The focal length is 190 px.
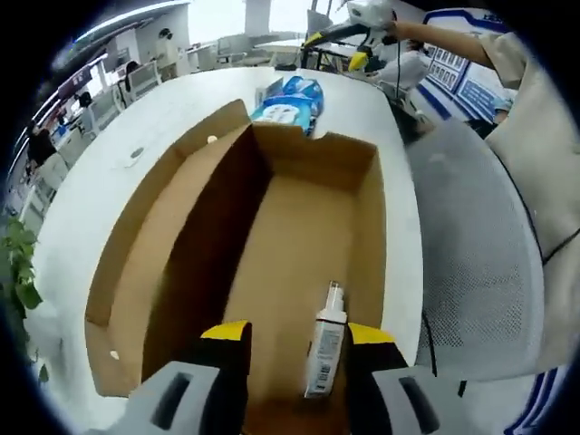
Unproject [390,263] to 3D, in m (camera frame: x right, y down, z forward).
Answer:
(0.116, 0.035, 0.222)

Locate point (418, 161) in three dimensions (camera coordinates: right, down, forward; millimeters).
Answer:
(252, -156, 324)

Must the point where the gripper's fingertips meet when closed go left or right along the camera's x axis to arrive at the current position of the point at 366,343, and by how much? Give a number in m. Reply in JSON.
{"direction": "right", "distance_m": 0.038}

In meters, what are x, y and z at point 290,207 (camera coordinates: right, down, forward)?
(-0.011, -0.036, 0.244)

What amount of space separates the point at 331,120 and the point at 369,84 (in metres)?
0.490

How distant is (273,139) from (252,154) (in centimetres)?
3.2

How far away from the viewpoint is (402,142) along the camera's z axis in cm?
36.0

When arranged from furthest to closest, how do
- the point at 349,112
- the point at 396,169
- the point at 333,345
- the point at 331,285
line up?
the point at 349,112, the point at 396,169, the point at 331,285, the point at 333,345

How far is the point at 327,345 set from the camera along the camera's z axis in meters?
0.148

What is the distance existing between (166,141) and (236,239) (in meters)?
0.326

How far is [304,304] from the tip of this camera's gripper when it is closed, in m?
0.070

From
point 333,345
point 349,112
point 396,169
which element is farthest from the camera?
point 349,112

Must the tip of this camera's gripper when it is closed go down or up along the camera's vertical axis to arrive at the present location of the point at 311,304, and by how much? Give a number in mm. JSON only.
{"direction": "down", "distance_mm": 22}

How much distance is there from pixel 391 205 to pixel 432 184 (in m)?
0.131

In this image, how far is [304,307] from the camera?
0.189m

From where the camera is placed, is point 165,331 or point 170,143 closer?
point 165,331

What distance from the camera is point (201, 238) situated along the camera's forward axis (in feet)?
0.503

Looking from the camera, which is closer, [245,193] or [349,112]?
[245,193]

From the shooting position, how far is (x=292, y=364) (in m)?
0.160

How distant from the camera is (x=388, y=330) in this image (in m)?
0.184

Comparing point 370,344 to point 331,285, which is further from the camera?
point 331,285

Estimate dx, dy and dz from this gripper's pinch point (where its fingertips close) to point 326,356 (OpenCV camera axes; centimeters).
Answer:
(2.7, 5.6, 1.9)

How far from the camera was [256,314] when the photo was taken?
18.3cm

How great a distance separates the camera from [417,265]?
0.223 m

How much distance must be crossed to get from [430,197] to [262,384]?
0.391m

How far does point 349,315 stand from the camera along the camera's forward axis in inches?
6.49

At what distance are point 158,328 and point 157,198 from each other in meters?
0.205
